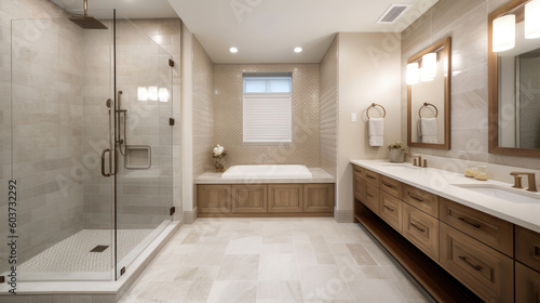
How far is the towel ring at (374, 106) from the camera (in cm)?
316.0
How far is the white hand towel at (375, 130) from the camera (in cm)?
306.8
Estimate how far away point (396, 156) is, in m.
2.896
